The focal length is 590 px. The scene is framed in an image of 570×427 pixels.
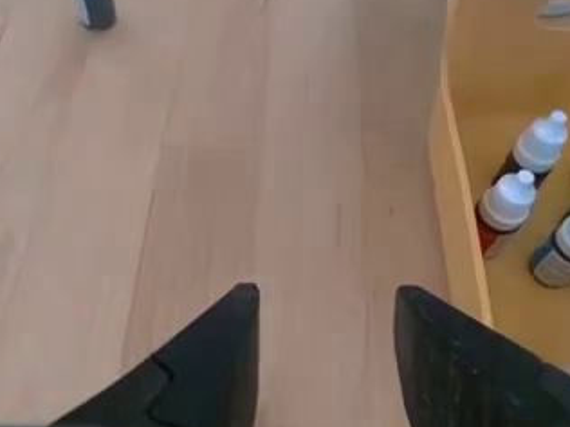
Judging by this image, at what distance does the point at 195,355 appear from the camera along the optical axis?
75 mm

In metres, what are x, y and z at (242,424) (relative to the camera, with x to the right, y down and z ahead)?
(-0.006, 0.028, 0.077)

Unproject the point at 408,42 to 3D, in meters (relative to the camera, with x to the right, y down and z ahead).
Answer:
(0.068, -0.094, 0.325)

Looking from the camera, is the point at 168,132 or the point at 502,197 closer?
the point at 502,197

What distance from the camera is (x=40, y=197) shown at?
250mm

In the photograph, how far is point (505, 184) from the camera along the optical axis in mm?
218

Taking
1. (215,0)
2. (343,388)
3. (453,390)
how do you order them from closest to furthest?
(453,390) → (343,388) → (215,0)

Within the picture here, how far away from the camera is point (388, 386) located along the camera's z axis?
0.22 metres

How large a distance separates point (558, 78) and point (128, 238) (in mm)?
208

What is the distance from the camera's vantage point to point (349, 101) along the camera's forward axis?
0.30 meters

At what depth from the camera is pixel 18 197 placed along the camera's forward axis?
249 millimetres

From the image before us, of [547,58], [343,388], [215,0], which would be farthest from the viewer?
[215,0]

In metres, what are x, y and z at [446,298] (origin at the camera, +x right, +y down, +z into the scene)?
(0.066, 0.035, 0.239)

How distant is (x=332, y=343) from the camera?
224 mm

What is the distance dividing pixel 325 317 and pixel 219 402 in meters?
0.17

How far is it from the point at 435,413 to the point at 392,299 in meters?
0.15

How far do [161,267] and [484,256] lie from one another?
13.4 cm

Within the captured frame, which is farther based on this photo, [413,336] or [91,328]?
[91,328]

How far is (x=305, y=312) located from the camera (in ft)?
0.76

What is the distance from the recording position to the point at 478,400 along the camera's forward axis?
75 mm

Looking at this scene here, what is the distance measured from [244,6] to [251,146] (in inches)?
4.02

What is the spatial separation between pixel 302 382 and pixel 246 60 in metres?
0.17
